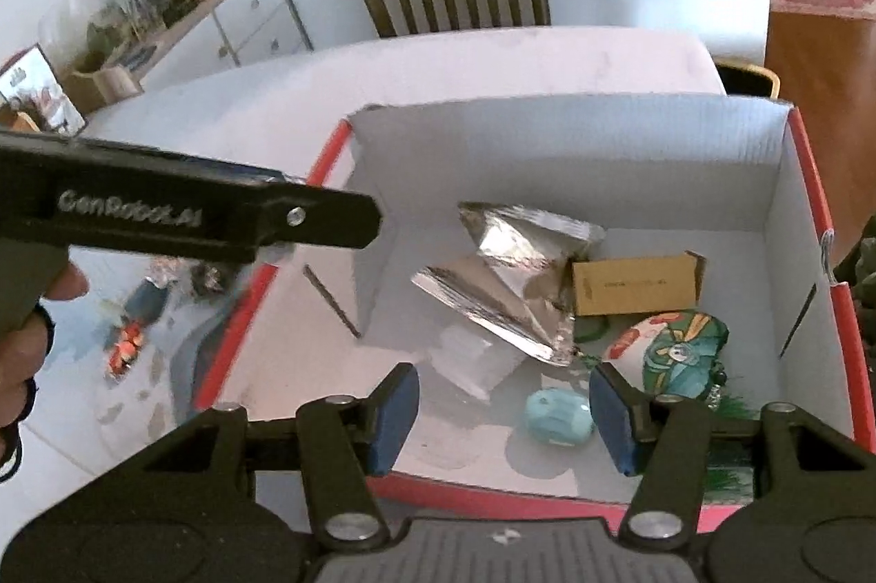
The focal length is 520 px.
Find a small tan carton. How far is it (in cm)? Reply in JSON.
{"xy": [634, 282], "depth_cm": 27.7}
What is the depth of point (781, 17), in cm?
190.7
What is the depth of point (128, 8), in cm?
93.3
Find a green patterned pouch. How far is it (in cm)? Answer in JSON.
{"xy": [676, 351], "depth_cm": 22.7}
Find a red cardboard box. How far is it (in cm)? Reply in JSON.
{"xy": [565, 137], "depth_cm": 29.8}
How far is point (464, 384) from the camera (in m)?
0.29
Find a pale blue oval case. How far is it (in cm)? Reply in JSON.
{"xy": [559, 416], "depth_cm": 25.0}
